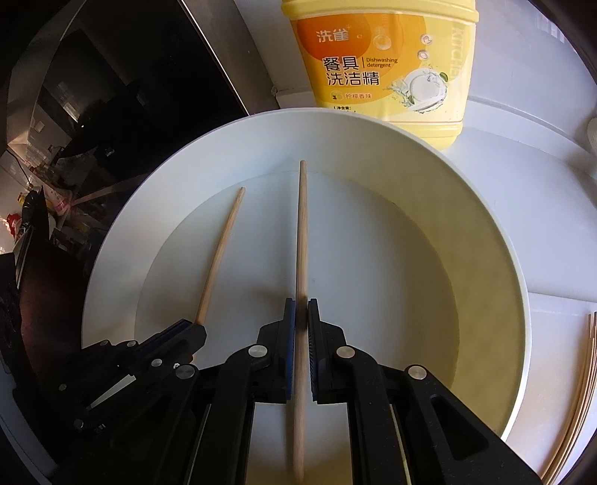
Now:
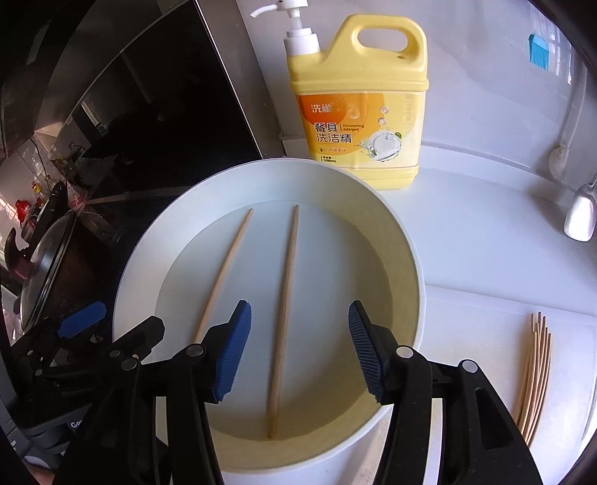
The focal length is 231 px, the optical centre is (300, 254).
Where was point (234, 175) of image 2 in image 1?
[210, 144]
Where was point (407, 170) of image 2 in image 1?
[451, 126]
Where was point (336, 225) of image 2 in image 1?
[368, 205]
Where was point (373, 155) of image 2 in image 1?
[410, 103]
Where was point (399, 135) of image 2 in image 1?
[445, 77]
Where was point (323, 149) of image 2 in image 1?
[337, 95]
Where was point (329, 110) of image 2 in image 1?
[345, 38]
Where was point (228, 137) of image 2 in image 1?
[201, 97]
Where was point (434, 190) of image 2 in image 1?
[478, 153]
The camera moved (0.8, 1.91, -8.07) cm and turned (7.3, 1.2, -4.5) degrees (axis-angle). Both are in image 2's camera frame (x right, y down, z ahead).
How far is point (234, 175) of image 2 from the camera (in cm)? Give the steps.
Same point in image 1: (210, 144)
Lens distortion: too large to triangulate
Depth ~ 24.5 cm
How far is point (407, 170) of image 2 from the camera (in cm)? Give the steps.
Same point in image 1: (451, 126)
Lens distortion: too large to triangulate
Depth ~ 24.0 cm
